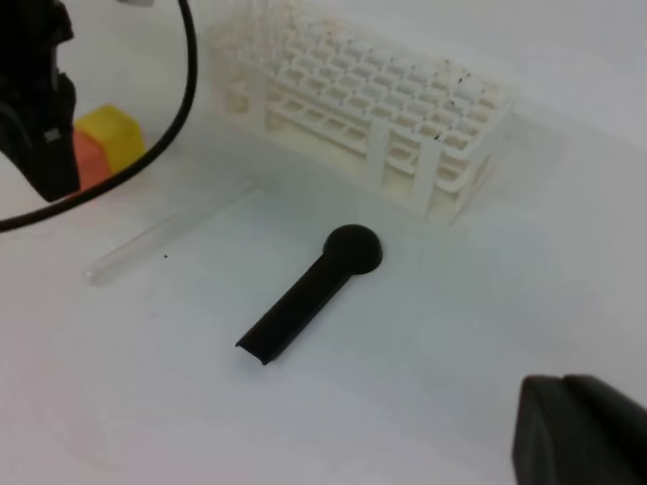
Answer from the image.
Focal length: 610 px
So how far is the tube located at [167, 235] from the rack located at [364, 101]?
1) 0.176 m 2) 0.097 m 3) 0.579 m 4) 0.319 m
1
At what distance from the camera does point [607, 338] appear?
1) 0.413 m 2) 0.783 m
1
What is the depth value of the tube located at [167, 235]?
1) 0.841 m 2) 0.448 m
2
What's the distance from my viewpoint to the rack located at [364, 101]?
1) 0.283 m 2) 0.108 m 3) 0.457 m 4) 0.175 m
3
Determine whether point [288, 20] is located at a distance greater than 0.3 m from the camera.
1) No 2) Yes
2
